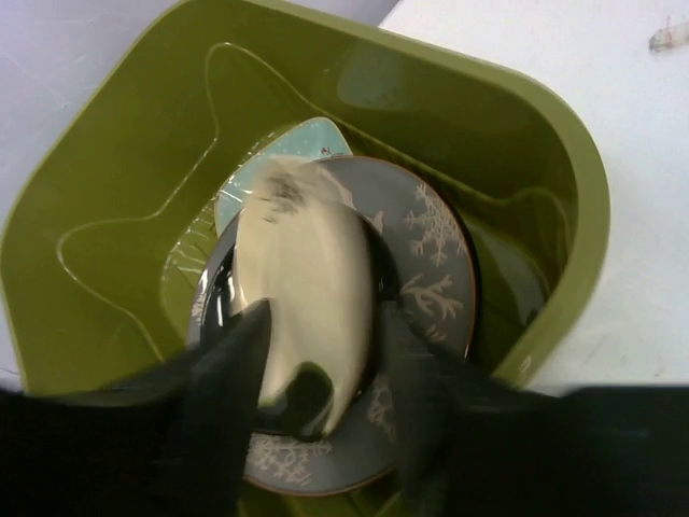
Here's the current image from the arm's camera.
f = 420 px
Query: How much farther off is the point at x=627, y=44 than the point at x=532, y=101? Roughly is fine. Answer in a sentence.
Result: From the camera, the point at x=627, y=44 is more distant than the point at x=532, y=101 by 17 centimetres.
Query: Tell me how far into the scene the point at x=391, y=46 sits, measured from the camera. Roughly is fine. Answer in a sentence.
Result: The distance between the camera and the point at x=391, y=46 comes out to 20 centimetres.
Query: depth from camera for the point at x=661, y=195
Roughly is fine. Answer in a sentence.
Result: The depth of the point at x=661, y=195 is 27 centimetres.
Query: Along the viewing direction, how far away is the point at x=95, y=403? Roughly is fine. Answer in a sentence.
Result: The camera sees the point at x=95, y=403 at a depth of 4 centimetres.
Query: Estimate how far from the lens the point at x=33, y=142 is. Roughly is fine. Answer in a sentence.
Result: The z-distance from the camera to the point at x=33, y=142 is 37 centimetres.
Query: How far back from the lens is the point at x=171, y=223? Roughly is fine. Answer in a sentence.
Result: From the lens, the point at x=171, y=223 is about 44 centimetres away.
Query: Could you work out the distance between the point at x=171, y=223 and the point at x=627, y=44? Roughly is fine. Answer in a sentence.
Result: As the crow flies, the point at x=171, y=223 to the point at x=627, y=44 is 43 centimetres.
